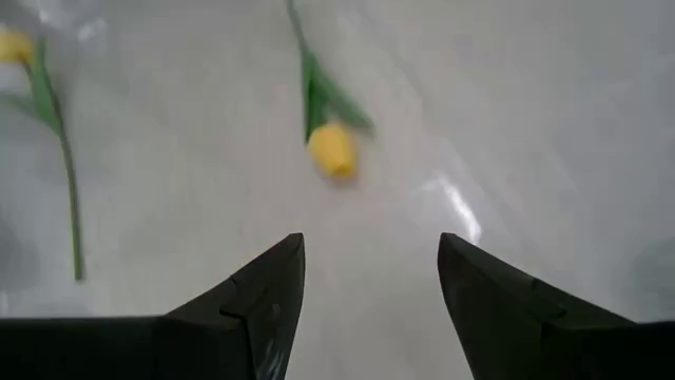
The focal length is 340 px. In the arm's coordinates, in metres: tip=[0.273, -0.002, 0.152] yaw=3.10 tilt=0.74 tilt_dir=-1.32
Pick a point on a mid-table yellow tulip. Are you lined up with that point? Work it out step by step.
Mid-table yellow tulip: pixel (333, 150)
Going straight down, the gripper lands at: (410, 287)
Offset right in the image ≈ -0.051 m
Offset up in the image ≈ 0.103 m
Image right, in the arm's axes = (cos(yaw), sin(yaw)) = (cos(3.10), sin(3.10)) = (-0.999, 0.042)
Image up, in the arm's axes = (-sin(yaw), cos(yaw)) = (-0.042, -0.999)
Move = offset right * image right + offset up * image up = -0.051 * (-0.999, 0.042) + 0.103 * (-0.042, -0.999) = (0.047, -0.105) m
New position = tip + move = (0.273, -0.002) + (0.047, -0.105) = (0.320, -0.107) m
Length of the move = sqrt(0.047^2 + (-0.105)^2) = 0.115 m
Lined up (within 0.02 m)? 0.115 >= 0.02, so no
